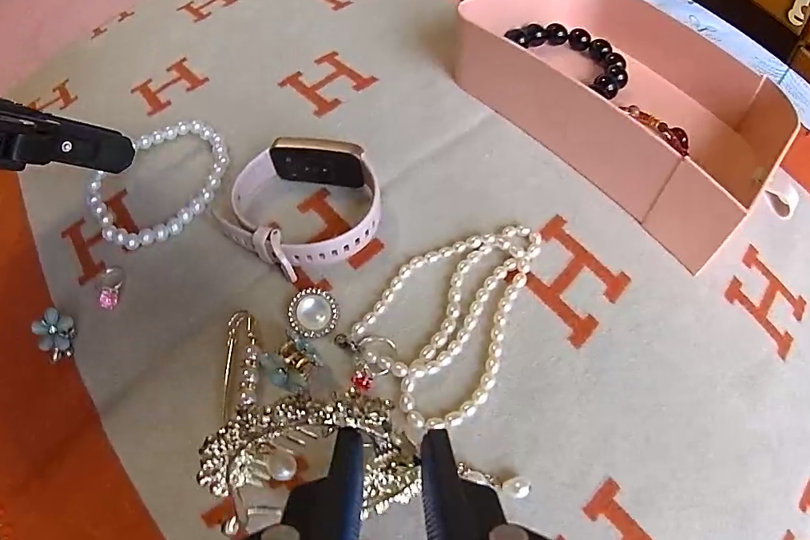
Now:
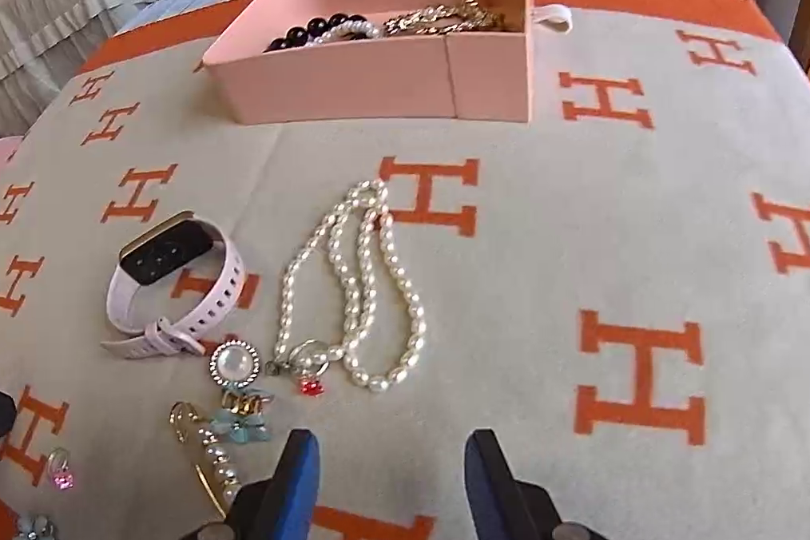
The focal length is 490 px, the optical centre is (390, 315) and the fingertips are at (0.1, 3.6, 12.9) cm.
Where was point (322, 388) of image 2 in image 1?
[370, 389]
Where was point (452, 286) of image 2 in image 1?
[530, 383]
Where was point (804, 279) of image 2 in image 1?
out of view
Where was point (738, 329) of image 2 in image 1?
out of view
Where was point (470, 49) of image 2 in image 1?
[694, 183]
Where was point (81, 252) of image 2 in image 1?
[243, 101]
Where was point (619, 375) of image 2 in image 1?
out of view
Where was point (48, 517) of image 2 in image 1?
[75, 321]
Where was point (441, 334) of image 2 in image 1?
[491, 418]
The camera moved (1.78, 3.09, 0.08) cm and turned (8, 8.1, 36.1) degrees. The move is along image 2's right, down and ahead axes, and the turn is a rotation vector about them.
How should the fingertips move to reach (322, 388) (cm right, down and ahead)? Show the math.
Same point in image 1: (370, 389)
Lens distortion: small
Without the rotation = (370, 389) rotated by (-8, -8.1, -36.1) degrees = (374, 477)
Shift in y = 477 - 388 = 89 px
Pixels from centre = 477 - 315 = 162 px
Depth = (focal length * move down - pixels from centre * move ahead) / shift = (490 * 3.09 - 162 * 0.08) / 89 = (1514.1 - 12.96) / 89 = 1501.14 / 89 = 16.9 cm
Right of the camera = (x - centre x) * depth / focal length = (322 - 390) * 16.9 / 490 = -2.3 cm
Down from the camera = (y - centre y) * depth / focal length = (388 - 315) * 16.9 / 490 = 2.5 cm
Offset = (right, down, depth) - fingertips = (-2.3, 2.5, 16.9) - (0.1, 3.6, 12.9) = (-2.4, -1.1, 4.0) cm
Between the fingers? no
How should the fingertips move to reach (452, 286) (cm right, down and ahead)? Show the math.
Same point in image 1: (530, 383)
Lens distortion: small
Without the rotation = (530, 383) rotated by (-8, -8.1, -36.1) degrees = (497, 372)
Shift in y = 372 - 286 = 86 px
Pixels from centre = 372 - 315 = 57 px
Depth = (focal length * move down - pixels from centre * move ahead) / shift = (490 * 3.09 - 57 * 0.08) / 86 = (1514.1 - 4.56) / 86 = 1509.54 / 86 = 17.6 cm
Right of the camera = (x - centre x) * depth / focal length = (452 - 390) * 17.6 / 490 = 2.2 cm
Down from the camera = (y - centre y) * depth / focal length = (286 - 315) * 17.6 / 490 = -1.0 cm
Offset = (right, down, depth) - fingertips = (2.2, -1.0, 17.6) - (0.1, 3.6, 12.9) = (2.1, -4.6, 4.7) cm
Between the fingers? no
